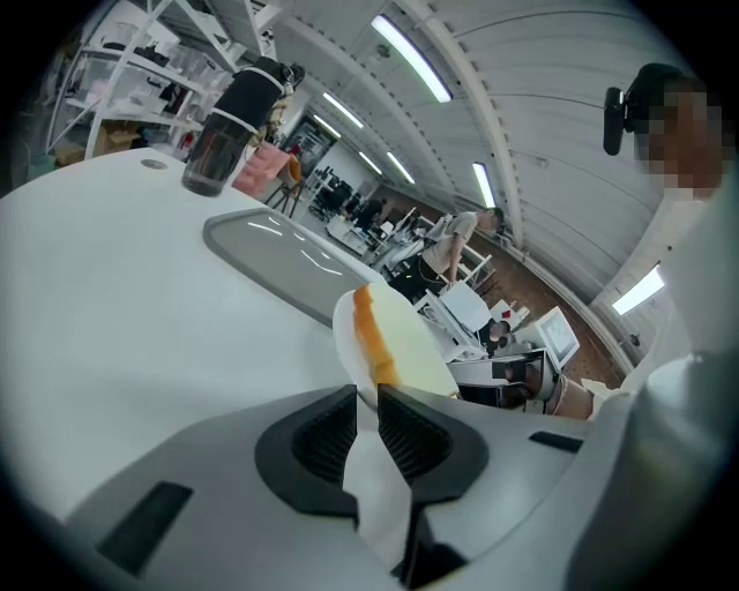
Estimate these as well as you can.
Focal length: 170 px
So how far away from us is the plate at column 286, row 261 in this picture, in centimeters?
26.4
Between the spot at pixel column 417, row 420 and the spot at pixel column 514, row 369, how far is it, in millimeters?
163
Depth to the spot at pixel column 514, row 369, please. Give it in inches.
6.0
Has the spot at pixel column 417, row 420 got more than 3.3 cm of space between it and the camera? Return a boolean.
true
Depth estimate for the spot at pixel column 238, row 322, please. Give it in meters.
0.141
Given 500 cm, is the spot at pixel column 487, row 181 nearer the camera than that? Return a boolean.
true
